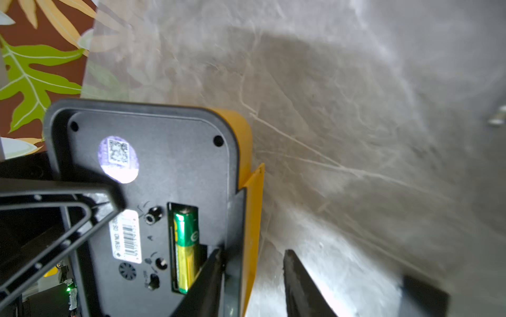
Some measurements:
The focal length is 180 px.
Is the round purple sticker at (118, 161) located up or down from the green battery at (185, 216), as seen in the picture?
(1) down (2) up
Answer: 2
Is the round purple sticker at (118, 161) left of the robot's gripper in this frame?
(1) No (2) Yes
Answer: 2
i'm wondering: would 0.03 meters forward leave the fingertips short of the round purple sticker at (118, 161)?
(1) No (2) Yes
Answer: 1
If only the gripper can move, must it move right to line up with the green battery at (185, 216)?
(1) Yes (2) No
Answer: 2
